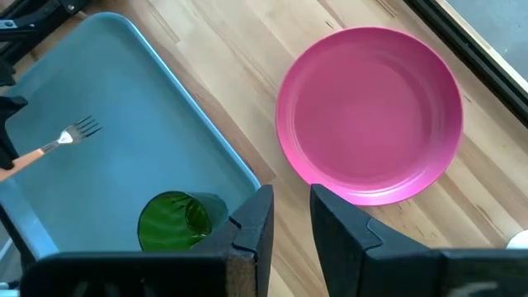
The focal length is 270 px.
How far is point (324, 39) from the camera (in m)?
0.382
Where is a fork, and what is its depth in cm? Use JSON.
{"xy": [81, 130], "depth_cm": 44.9}
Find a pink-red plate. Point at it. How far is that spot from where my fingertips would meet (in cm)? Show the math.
Where the fingertips would meet: at (294, 194), depth ≈ 10.9 cm
Pink-red plate: at (369, 104), depth ≈ 39.6 cm
Ahead = object depth − fingertip depth = 39.6 − 10.9 = 28.7 cm
Right of the fingertips ≈ 13.8 cm
Down from the fingertips ≈ -8.5 cm
Distance = √(ahead² + right² + down²) = √(28.7² + 13.8² + (-8.5)²) = 33.0 cm
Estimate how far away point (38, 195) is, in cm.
45.3
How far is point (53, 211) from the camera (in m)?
0.447
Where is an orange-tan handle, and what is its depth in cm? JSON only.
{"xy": [22, 161], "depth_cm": 36.4}
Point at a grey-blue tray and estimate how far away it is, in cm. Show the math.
Location: (74, 200)
Edge pixels: (16, 230), (187, 93)
Apparent size = √((187 − 16)² + (230 − 93)²) = 219 px
Real size ≈ 36.8 cm
Depth = focal length × real size ÷ apparent size = 270 × 36.8 ÷ 219 = 45.4 cm
